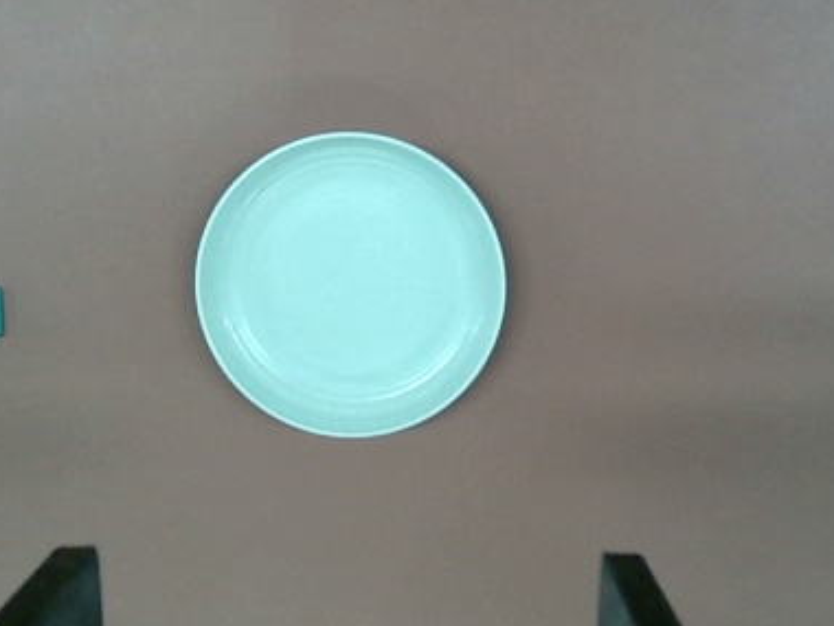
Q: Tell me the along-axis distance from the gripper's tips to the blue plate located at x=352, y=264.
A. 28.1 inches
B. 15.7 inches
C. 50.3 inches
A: B.
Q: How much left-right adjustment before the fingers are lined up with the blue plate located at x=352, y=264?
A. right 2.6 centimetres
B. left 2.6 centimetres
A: B.
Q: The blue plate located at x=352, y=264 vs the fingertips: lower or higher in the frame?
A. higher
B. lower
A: A.
